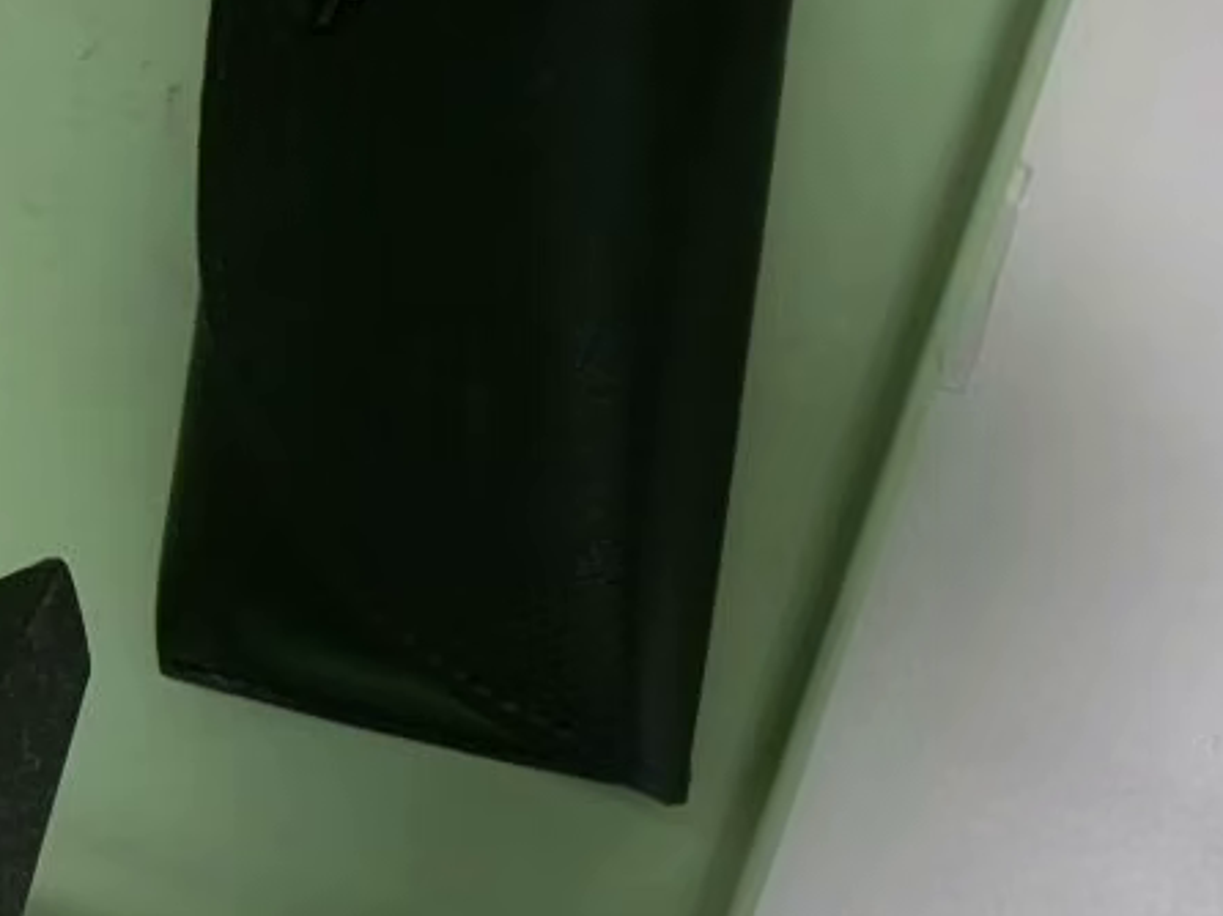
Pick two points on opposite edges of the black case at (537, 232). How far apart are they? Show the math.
Physical size: about 6.7 cm
Opposite edges: (195, 193), (761, 259)
Size in pixels = sqrt((761 - 195)^2 + (259 - 193)^2) = 570 px
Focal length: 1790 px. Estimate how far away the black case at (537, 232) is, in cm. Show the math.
Depth = focal length * physical size / size in pixels = 1790 * 6.7 / 570 = 21.0 cm
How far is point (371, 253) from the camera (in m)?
0.20
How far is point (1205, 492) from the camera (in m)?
0.23
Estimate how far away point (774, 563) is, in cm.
23.2
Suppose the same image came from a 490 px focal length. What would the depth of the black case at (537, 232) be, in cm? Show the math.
Depth = focal length * physical size / size in pixels = 490 * 6.7 / 570 = 5.8 cm
